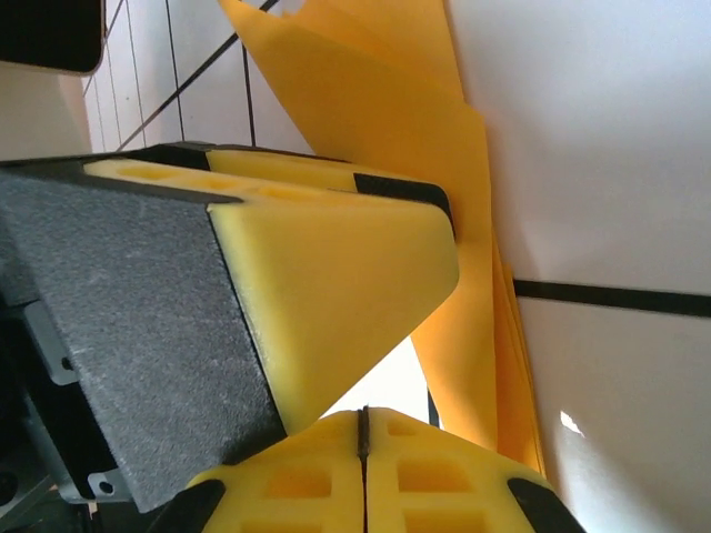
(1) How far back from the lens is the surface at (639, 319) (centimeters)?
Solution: Approximately 7.8 cm.
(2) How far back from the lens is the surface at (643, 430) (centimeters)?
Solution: Approximately 8.0 cm.
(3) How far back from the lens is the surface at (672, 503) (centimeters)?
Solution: Approximately 7.8 cm.
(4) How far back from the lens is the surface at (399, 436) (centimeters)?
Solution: Approximately 7.6 cm.
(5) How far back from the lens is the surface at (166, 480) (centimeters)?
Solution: Approximately 7.1 cm.
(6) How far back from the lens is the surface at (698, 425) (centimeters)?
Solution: Approximately 7.3 cm.
